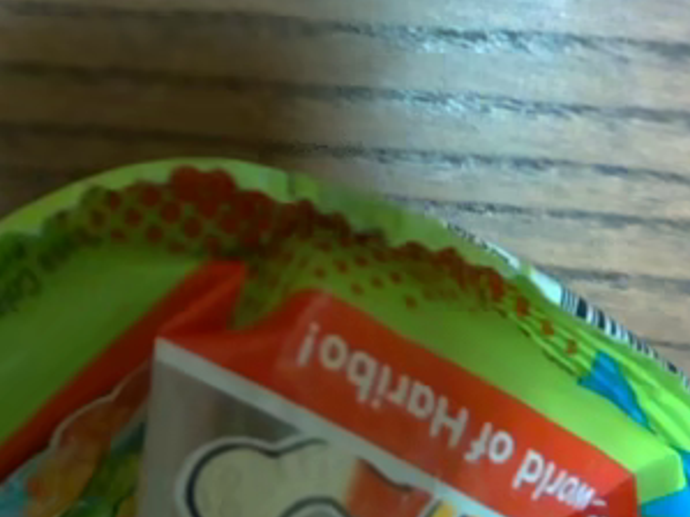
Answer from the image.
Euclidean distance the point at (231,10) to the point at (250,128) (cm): 1.5
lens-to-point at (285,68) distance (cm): 9.7
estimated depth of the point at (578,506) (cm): 7.8
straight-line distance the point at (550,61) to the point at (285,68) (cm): 3.4
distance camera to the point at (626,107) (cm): 10.3
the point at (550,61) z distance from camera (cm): 10.1
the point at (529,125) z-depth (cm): 10.2
